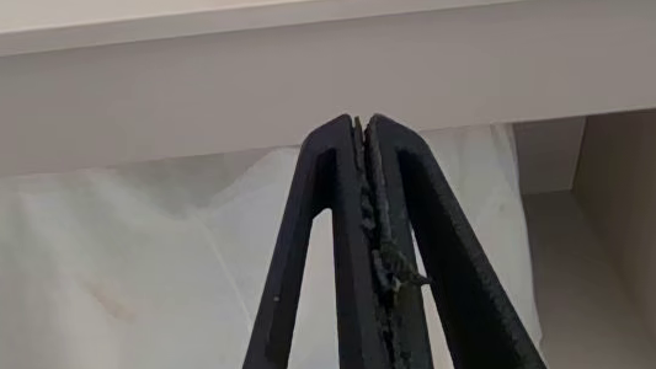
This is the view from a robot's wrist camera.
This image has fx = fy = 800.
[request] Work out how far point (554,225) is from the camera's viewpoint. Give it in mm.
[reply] Point (554,225) sits about 962 millimeters away.
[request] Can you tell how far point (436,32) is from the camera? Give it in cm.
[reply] Estimated at 45 centimeters.
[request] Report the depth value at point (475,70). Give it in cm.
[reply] Roughly 47 centimeters from the viewpoint.
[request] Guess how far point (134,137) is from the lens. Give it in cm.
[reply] Its depth is about 48 centimeters.
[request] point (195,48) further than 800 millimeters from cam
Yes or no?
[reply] No
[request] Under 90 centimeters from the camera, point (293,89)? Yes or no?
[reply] Yes
